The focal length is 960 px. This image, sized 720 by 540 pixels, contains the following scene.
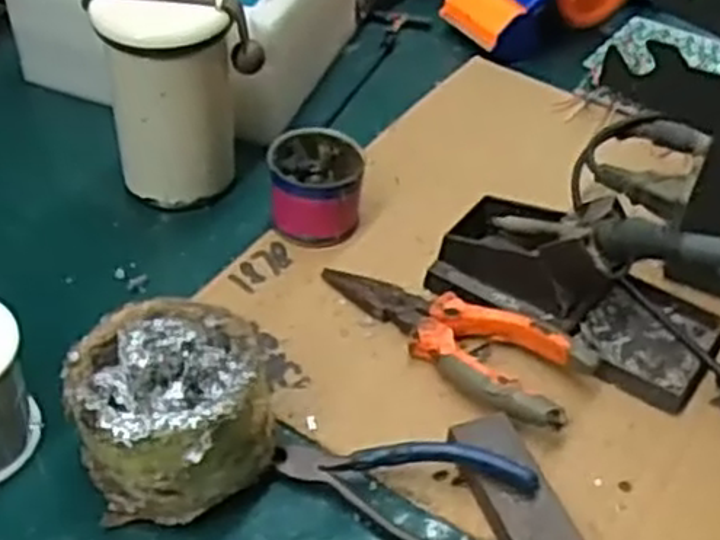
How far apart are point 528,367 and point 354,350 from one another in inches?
3.62

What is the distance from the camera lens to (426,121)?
0.658m

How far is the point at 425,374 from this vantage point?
1.636 feet

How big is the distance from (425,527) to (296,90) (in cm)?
33.0

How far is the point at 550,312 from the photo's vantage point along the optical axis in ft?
1.663

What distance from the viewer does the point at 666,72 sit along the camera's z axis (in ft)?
1.580

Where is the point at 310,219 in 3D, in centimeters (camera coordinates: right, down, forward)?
(-2.9, -2.9, 55.6)

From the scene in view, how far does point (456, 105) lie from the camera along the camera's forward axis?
2.195 feet

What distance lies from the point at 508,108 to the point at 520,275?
7.64 inches

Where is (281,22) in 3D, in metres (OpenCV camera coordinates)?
(-0.048, -0.152, 0.593)

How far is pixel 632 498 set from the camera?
449 mm

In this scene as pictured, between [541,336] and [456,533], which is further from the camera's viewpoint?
[541,336]

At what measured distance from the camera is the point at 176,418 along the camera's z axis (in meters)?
0.394

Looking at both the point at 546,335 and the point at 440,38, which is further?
the point at 440,38

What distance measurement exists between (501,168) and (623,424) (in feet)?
0.700

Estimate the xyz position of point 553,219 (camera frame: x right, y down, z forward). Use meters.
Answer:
(0.105, -0.028, 0.526)

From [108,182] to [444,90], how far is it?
0.242 metres

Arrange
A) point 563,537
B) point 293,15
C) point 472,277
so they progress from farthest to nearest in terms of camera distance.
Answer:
1. point 293,15
2. point 472,277
3. point 563,537

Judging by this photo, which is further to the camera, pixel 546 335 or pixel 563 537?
pixel 546 335

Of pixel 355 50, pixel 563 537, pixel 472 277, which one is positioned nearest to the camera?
pixel 563 537

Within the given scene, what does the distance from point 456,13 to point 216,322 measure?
0.420 meters

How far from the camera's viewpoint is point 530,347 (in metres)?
0.500

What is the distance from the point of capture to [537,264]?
0.503 metres
